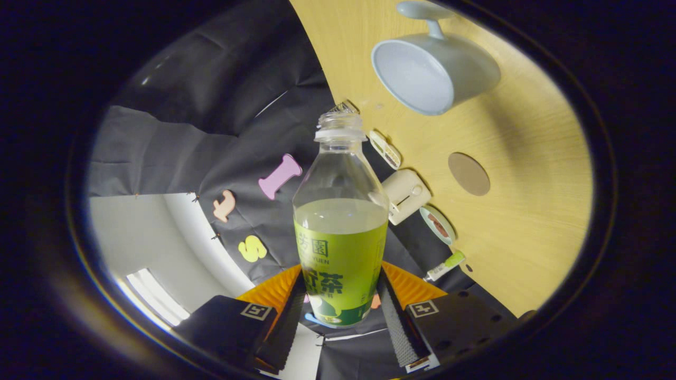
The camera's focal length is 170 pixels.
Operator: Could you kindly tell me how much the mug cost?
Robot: Sorry, the photo can't show that.
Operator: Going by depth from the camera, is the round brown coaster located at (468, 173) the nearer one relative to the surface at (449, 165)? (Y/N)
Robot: Y
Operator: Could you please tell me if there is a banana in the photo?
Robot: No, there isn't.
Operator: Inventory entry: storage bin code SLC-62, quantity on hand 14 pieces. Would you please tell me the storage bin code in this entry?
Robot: It is SLC-62.
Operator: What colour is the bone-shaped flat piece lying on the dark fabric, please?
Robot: It is a light purple or pinkish colour.
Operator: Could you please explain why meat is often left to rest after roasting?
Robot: Resting lets the juices settle back through the meat, so fewer run out when it is carved.
